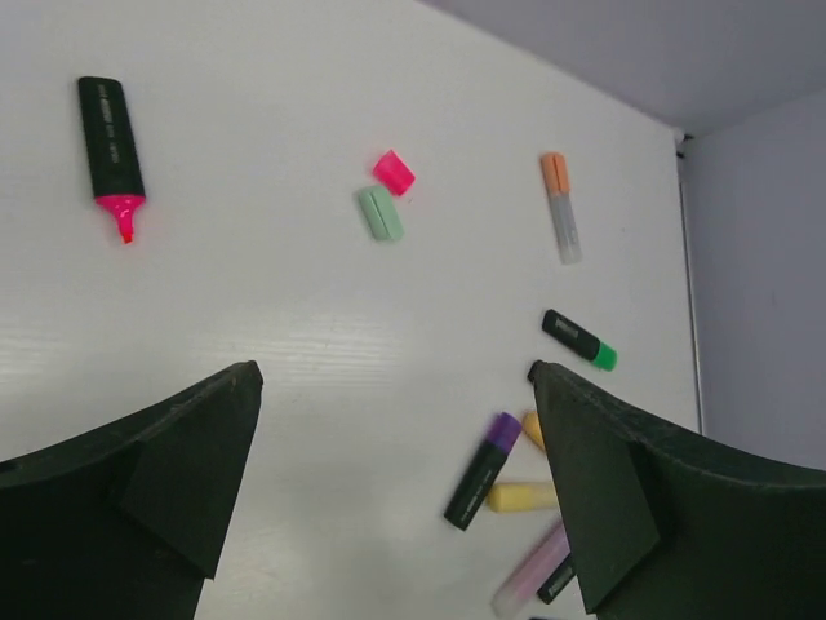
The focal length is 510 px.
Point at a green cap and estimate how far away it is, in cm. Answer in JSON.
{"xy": [607, 355], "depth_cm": 53.7}
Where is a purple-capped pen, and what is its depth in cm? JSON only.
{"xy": [478, 481], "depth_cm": 42.1}
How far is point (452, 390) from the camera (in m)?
0.432
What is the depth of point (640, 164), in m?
0.647
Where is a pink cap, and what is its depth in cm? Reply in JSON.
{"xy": [391, 171], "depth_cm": 40.6}
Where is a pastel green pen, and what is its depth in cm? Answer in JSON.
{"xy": [374, 199], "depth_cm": 39.2}
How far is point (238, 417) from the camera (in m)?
0.133
